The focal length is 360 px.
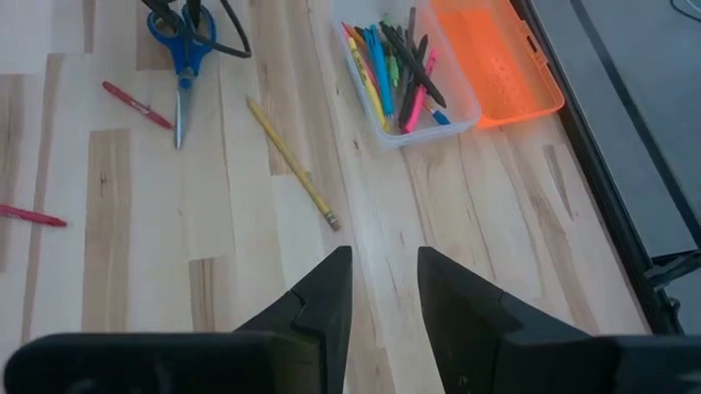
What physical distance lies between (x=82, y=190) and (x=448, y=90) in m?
0.416

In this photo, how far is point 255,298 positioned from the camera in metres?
0.339

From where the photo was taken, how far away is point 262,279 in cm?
34.6

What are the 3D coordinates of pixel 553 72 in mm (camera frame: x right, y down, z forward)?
(285, -180, 498)

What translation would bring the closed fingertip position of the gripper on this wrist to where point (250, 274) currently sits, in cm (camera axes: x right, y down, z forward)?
(-10.9, 5.3, 23.7)

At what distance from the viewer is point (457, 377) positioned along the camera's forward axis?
0.077m

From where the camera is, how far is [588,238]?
434mm

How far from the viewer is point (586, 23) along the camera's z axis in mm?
1986

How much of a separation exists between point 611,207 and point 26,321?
0.623m

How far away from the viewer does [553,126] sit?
48.6 centimetres

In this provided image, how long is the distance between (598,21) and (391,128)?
2284 mm

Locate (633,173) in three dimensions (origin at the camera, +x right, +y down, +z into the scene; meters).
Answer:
(1.324, -0.126, 1.655)

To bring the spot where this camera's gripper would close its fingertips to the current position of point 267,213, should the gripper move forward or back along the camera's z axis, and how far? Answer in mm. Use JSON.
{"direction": "forward", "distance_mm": 261}

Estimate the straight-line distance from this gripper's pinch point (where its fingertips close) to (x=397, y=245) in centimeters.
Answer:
28.0

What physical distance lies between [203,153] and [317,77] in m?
0.167

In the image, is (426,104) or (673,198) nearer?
(426,104)

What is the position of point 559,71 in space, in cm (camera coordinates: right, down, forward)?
(29.7, -18.4, 50.6)

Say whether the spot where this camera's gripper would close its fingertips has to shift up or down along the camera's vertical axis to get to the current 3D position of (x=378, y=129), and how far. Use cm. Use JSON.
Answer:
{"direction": "up", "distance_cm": 9.6}

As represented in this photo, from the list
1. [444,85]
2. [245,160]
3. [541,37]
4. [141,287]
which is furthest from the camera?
[541,37]

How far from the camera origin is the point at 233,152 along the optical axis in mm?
387

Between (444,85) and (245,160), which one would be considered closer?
(245,160)

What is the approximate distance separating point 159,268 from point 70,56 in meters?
0.266

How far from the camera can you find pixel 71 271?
31.8 cm

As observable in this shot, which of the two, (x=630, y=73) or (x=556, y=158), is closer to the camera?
(x=556, y=158)

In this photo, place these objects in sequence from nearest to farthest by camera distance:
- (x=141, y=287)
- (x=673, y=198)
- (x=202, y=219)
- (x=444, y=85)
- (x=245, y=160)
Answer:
1. (x=141, y=287)
2. (x=202, y=219)
3. (x=245, y=160)
4. (x=444, y=85)
5. (x=673, y=198)

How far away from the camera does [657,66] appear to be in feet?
6.404

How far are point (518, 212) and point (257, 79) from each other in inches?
13.85
